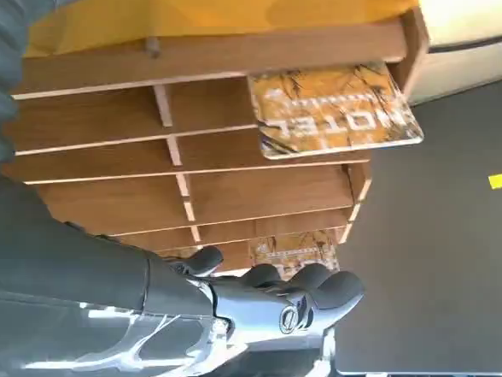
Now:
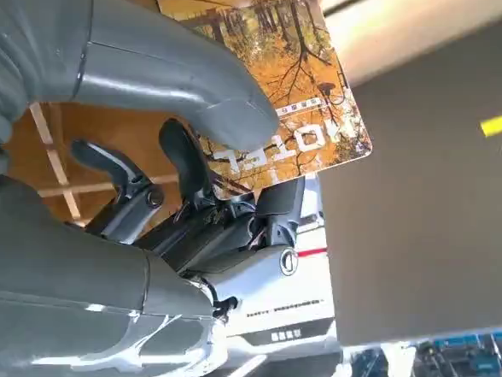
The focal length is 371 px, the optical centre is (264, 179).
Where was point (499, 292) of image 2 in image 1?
[491, 340]
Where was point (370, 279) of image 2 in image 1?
[372, 311]
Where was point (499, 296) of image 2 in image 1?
[490, 343]
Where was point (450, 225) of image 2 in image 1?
[451, 270]
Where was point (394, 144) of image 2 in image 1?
[405, 183]
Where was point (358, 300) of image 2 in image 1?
[359, 330]
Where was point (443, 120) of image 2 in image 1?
[454, 168]
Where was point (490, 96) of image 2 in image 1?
[500, 151]
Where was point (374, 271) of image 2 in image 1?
[376, 304]
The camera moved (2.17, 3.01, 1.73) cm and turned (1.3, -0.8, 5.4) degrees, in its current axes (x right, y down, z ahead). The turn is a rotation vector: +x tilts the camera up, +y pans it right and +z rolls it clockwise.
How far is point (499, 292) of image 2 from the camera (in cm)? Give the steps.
Match in image 1: (491, 340)
Lens distortion: small
Corrected for the turn = (491, 340) rotated by (-1.3, 0.8, -5.4) degrees = (515, 329)
Disparity in y = 329 - 292 = 37 px
Pixels from centre = 329 - 179 = 150 px
Depth = (focal length * move down - pixels from centre * move ahead) / disparity = (371 * 3.01 - 150 * 1.73) / 37 = (1116.71 - 259.5) / 37 = 857.21 / 37 = 23.2 cm
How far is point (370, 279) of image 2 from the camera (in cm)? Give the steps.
Match in image 1: (372, 311)
Lens distortion: small
Corrected for the turn = (372, 311) rotated by (-1.3, 0.8, -5.4) degrees = (391, 310)
Disparity in y = 310 - 279 = 31 px
Pixels from centre = 310 - 179 = 131 px
Depth = (focal length * move down - pixels from centre * move ahead) / disparity = (371 * 3.01 - 131 * 1.73) / 31 = (1116.71 - 226.63) / 31 = 890.08 / 31 = 28.7 cm
